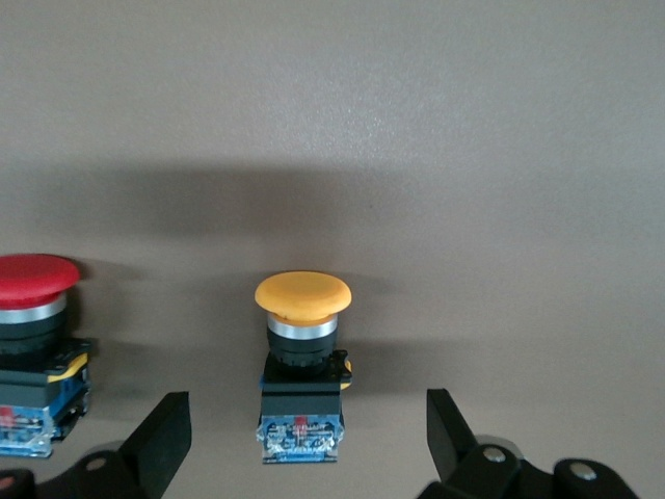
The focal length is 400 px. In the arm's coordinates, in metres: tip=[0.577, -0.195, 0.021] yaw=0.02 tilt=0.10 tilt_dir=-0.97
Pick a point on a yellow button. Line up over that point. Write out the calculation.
Yellow button: at (303, 359)
Spot straight below the gripper: (308, 393)
Offset right in the picture ≈ -0.002 m
Offset up in the picture ≈ 0.014 m
Picture right, in the arm's axes = (cos(yaw), sin(yaw)) = (cos(0.02), sin(0.02)) = (1.000, 0.020)
Picture up, in the arm's axes = (-sin(yaw), cos(yaw)) = (-0.020, 1.000)
Move = offset right * picture right + offset up * picture up = -0.002 * (1.000, 0.020) + 0.014 * (-0.020, 1.000) = (-0.002, 0.014) m
Goal = tip + move = (0.577, -0.195) + (-0.002, 0.014) = (0.575, -0.181) m
Length of the move = sqrt((-0.002)^2 + 0.014^2) = 0.014 m
Lined up before moving (within 0.02 m)? 0.014 < 0.02, so yes
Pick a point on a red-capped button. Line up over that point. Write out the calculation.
Red-capped button: at (31, 332)
Spot straight below the gripper: (308, 393)
Offset right in the picture ≈ -0.108 m
Offset up in the picture ≈ 0.030 m
Picture right, in the arm's axes = (cos(yaw), sin(yaw)) = (cos(0.02), sin(0.02)) = (1.000, 0.020)
Picture up, in the arm's axes = (-sin(yaw), cos(yaw)) = (-0.020, 1.000)
Move = offset right * picture right + offset up * picture up = -0.108 * (1.000, 0.020) + 0.030 * (-0.020, 1.000) = (-0.109, 0.028) m
Goal = tip + move = (0.577, -0.195) + (-0.109, 0.028) = (0.468, -0.167) m
Length of the move = sqrt((-0.109)^2 + 0.028^2) = 0.113 m
Lined up before moving (within 0.02 m)? 0.113 >= 0.02, so no
